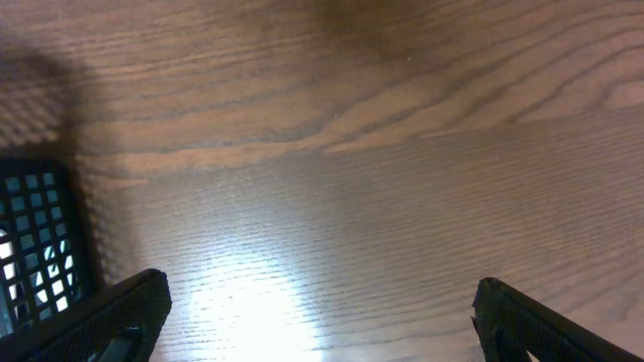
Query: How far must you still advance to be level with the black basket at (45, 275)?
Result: 0.096 m
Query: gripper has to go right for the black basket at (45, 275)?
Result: no
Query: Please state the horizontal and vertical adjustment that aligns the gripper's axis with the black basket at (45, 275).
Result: left by 0.183 m and down by 0.076 m
